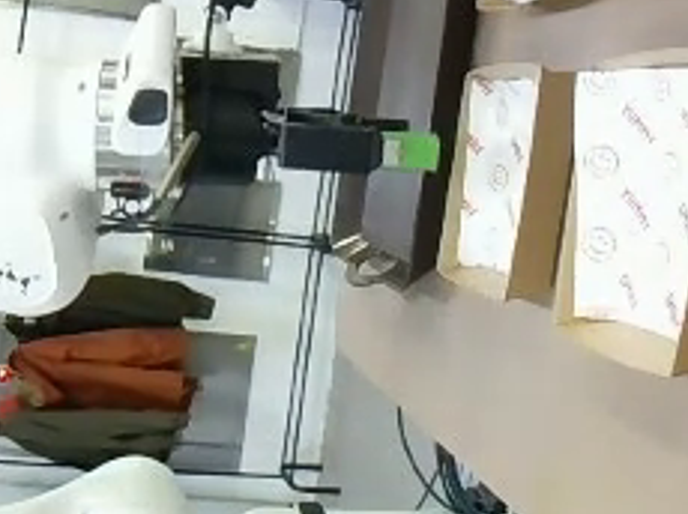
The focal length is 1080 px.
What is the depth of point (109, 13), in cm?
416.7
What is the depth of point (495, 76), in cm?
70.0
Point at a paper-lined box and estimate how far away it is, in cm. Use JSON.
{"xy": [516, 118], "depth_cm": 66.0}
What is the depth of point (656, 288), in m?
0.488
